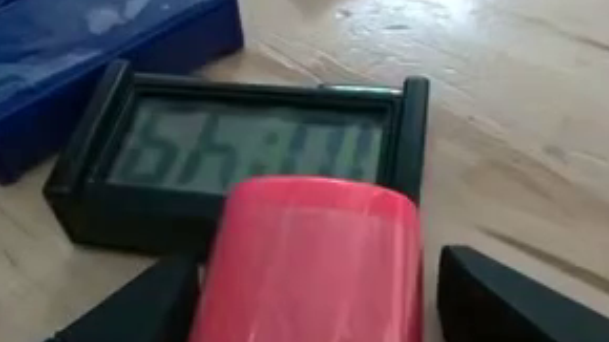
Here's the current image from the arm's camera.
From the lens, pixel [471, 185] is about 12.9 centimeters away.
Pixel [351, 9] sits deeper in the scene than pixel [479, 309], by 7.4 centimeters.
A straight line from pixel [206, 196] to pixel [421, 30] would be 7.1 centimeters long.
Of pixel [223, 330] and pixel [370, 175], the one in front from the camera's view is pixel [223, 330].
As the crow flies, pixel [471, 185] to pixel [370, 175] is 2.4 centimeters.
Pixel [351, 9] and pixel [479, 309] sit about 9.3 centimeters from each other.
